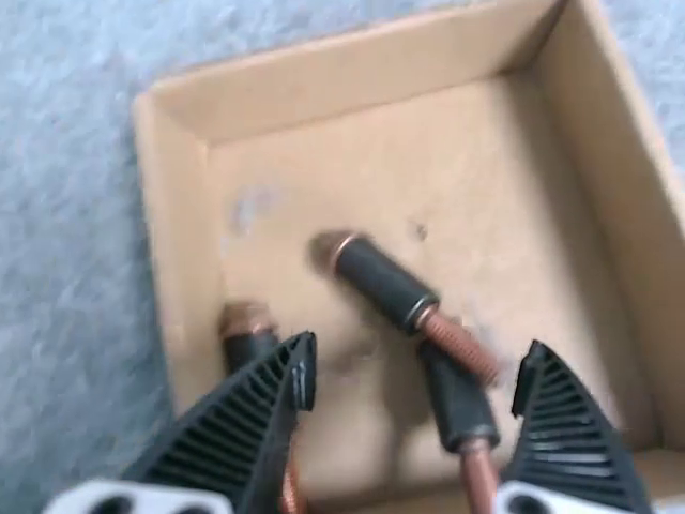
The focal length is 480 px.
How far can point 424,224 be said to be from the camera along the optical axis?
0.190 m

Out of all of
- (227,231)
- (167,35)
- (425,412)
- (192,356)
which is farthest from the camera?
(167,35)

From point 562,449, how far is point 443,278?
0.324 ft

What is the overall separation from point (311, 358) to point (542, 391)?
0.172ft

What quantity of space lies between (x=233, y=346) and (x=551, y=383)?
103 mm

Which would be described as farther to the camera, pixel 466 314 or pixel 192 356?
pixel 466 314

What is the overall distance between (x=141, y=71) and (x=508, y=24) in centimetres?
15.9

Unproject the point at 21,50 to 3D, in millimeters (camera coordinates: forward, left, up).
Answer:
(228, 159, 98)

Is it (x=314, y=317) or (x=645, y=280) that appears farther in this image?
(x=314, y=317)

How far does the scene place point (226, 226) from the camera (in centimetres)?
19.4

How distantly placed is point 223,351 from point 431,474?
0.274 ft

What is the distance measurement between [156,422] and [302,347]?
0.321ft

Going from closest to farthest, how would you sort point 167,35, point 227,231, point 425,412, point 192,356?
point 192,356 → point 425,412 → point 227,231 → point 167,35

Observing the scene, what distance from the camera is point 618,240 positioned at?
170 millimetres

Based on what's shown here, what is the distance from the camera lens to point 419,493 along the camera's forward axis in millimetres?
165

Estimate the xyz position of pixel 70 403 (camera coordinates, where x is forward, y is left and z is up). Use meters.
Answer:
(0.183, 0.108, -0.055)

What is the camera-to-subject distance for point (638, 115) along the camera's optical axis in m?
0.150

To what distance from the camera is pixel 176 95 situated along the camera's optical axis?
0.170 metres

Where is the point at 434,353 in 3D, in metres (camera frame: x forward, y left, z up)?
(0.158, -0.026, -0.032)

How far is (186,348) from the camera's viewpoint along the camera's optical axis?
14.6cm

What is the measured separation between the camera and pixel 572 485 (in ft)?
0.265

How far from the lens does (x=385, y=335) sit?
0.180 meters
